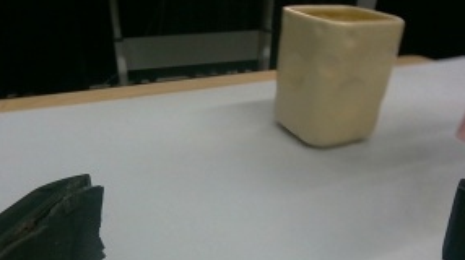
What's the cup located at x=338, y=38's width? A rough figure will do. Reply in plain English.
100 millimetres or so.
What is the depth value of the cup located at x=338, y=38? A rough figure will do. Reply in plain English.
269 millimetres.
